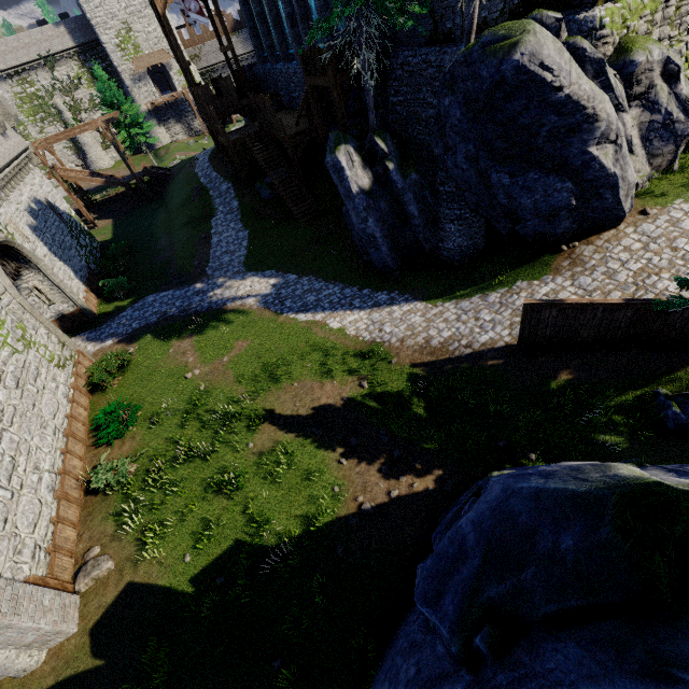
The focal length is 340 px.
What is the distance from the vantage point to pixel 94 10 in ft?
145

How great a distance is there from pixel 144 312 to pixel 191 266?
4574 mm

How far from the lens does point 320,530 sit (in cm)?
999

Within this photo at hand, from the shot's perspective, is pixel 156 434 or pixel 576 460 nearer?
pixel 576 460

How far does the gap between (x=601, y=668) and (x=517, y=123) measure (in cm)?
1262

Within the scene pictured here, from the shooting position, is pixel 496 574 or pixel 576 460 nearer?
pixel 496 574

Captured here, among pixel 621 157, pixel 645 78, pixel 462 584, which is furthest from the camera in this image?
pixel 645 78

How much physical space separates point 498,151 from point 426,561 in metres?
12.4

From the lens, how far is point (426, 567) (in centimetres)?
723

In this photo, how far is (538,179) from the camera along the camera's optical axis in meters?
11.4

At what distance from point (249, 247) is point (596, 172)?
765 inches

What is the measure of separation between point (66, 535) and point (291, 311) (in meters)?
12.2

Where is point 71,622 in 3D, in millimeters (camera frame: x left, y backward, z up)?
(7674, -9688, -7826)

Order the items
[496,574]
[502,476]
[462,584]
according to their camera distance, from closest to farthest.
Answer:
[496,574] < [462,584] < [502,476]

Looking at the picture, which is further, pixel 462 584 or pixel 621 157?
pixel 621 157

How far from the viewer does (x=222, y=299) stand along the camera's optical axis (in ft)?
66.9

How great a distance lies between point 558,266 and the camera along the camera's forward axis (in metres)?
12.7

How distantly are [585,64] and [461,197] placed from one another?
5.60 m

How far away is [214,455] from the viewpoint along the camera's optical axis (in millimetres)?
12680

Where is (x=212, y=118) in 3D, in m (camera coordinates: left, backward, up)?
(10.12, -26.44, 17.31)

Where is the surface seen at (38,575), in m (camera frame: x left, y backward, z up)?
(8.95, -10.07, -6.75)

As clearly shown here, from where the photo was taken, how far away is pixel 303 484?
36.3ft

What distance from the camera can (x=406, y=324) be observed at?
48.0 feet
